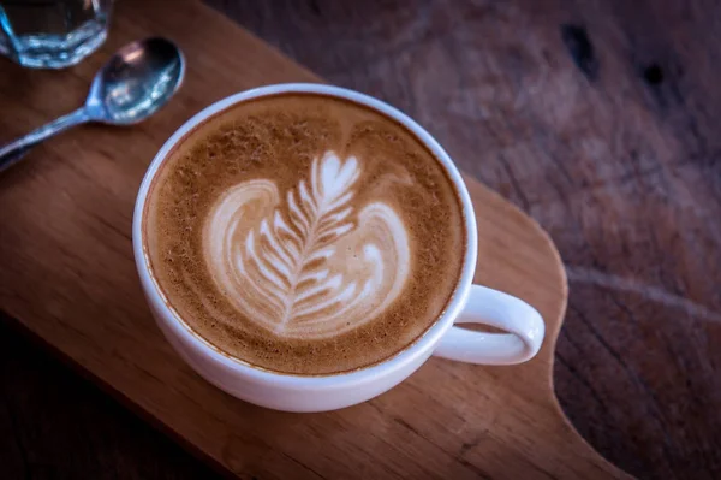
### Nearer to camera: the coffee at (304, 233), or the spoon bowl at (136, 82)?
the coffee

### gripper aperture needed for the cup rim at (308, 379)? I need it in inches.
3.8 in

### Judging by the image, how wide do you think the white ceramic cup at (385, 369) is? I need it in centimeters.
11.5 cm

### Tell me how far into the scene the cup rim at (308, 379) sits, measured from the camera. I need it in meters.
0.339 m

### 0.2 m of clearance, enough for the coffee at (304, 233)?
yes

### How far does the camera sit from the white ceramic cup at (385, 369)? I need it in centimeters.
34.2 cm

